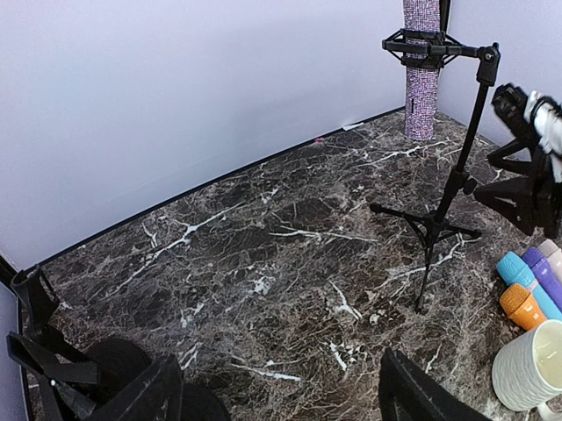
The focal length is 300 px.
As a diptych made by cutting this image in two, which panel shows the part of the stand @ (442,46), left or right?
A) right
B) left

A

Would pulling the stand @ (442,46) to the right bring it closer to the centre of the photo?
A) yes
B) no

B

Turned upside down, would this picture show the glittery microphone @ (422,17) on the gripper's right?
A) yes
B) no

B

If the glittery microphone @ (422,17) were pushed a little toward the left edge of the frame, would it get farther from the centre?
A) no
B) yes

A

